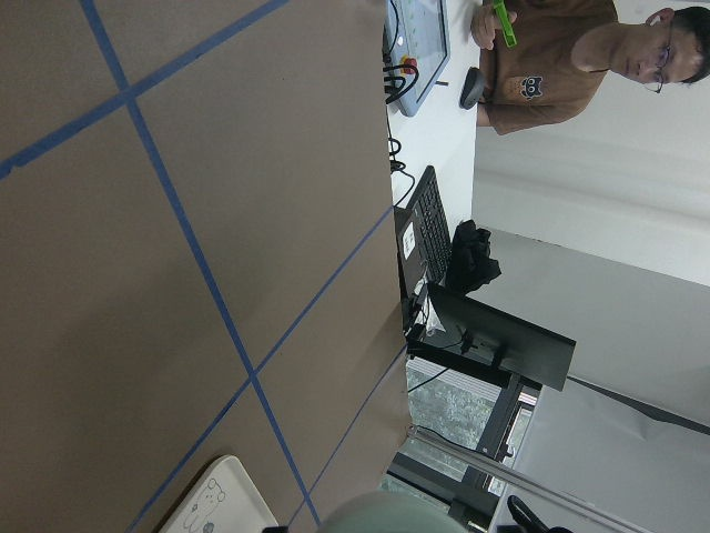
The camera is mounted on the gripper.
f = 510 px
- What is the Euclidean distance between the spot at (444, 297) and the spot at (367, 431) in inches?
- 13.5in.
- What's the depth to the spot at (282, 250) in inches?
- 25.7in.
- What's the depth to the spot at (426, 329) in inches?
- 56.1in.
